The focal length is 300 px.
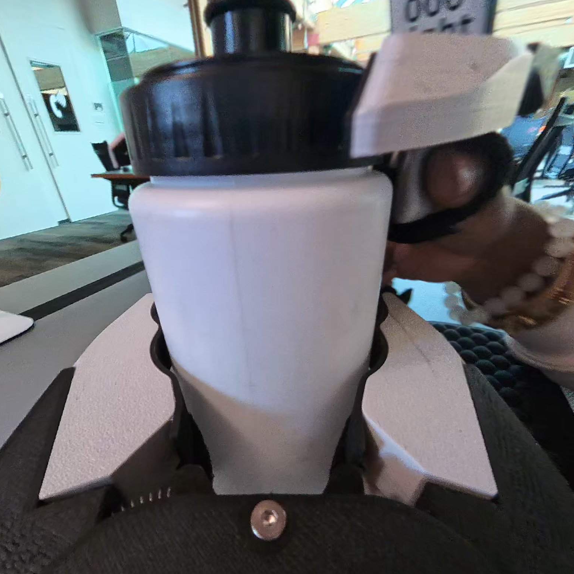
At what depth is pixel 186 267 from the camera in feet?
0.22

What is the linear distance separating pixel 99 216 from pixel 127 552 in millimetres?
5748

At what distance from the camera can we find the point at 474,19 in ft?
0.47

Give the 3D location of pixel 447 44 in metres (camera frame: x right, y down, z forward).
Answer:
(0.027, -0.041, 0.057)

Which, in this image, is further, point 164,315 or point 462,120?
point 164,315

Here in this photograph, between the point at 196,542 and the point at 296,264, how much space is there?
0.05 metres

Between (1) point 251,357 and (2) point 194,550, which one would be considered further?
(1) point 251,357

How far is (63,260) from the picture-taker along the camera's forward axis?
2.83 meters

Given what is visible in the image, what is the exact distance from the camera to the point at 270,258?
6.2 cm

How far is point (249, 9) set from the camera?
66mm

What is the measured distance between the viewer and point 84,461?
56mm

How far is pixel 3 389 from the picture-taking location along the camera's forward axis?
10.50 inches

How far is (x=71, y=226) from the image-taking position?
420.3 cm

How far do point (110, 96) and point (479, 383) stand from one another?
644.5 cm

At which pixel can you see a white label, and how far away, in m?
(438, 5), 0.146 m

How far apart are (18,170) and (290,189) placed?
533.4 centimetres

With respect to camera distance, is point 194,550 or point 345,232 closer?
point 194,550

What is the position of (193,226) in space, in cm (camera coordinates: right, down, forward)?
(-1.9, -1.2, 6.1)
